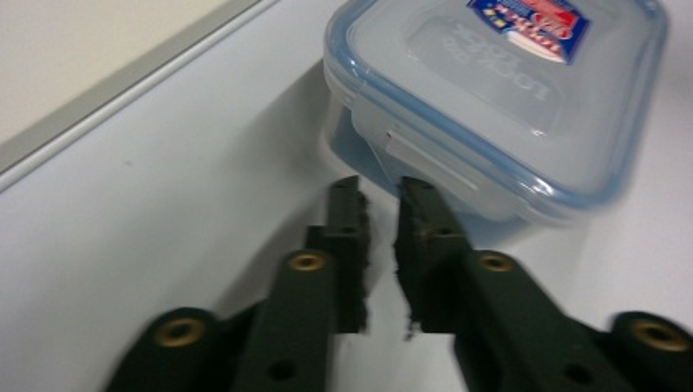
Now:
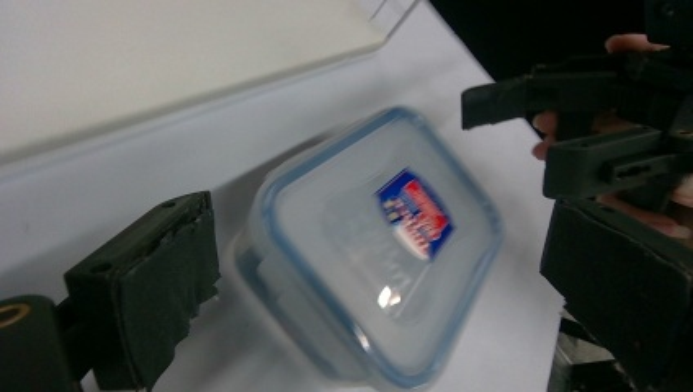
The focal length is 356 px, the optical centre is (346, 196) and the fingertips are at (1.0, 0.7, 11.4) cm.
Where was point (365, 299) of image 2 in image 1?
[493, 118]
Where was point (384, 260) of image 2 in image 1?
[505, 72]
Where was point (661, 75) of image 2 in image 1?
out of view
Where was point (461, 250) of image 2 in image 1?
[609, 45]
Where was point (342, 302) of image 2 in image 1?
[461, 123]
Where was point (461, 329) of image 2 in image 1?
[641, 132]
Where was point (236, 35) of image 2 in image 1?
out of view
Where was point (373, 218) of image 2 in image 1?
[473, 30]
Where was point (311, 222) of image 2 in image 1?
[398, 49]
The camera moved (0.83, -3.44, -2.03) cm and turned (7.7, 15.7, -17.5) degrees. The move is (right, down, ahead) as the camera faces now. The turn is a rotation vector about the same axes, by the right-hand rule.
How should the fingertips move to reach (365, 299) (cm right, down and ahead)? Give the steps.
In image 1: (493, 118)
Lens distortion: small
Corrected for the turn = (493, 118) rotated by (-7.7, -15.7, 17.5) degrees = (396, 200)
Parallax in y = 200 - 299 = -99 px
Pixels from centre = 200 - 196 = 4 px
Depth = (focal length * move down - pixels from centre * move ahead) / parallax = (356 * (-3.44) - 4 * (-2.03)) / (-99) = (-1224.64 - (-8.12)) / (-99) = -1216.52 / (-99) = 12.3 cm
Right of the camera = (x - centre x) * depth / focal length = (365 - 346) * 12.3 / 356 = 0.7 cm
Down from the camera = (y - centre y) * depth / focal length = (299 - 196) * 12.3 / 356 = 3.6 cm
Offset = (right, down, depth) - fingertips = (0.7, 3.6, 12.3) - (1.0, 0.7, 11.4) = (-0.3, 2.9, 0.9) cm
Between the fingers? no
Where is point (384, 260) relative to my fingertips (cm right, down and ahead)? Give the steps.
In image 1: (505, 72)
Lens distortion: small
Corrected for the turn = (505, 72) rotated by (-7.7, -15.7, 17.5) degrees = (416, 164)
Parallax in y = 164 - 260 = -96 px
Pixels from centre = 164 - 196 = -32 px
Depth = (focal length * move down - pixels from centre * move ahead) / parallax = (356 * (-3.44) - (-32) * (-2.03)) / (-96) = (-1224.64 - 64.96) / (-96) = -1289.6 / (-96) = 13.4 cm
Right of the camera = (x - centre x) * depth / focal length = (384 - 346) * 13.4 / 356 = 1.4 cm
Down from the camera = (y - centre y) * depth / focal length = (260 - 196) * 13.4 / 356 = 2.4 cm
Offset = (right, down, depth) - fingertips = (1.4, 2.4, 13.4) - (1.0, 0.7, 11.4) = (0.4, 1.7, 2.0) cm
Between the fingers? no
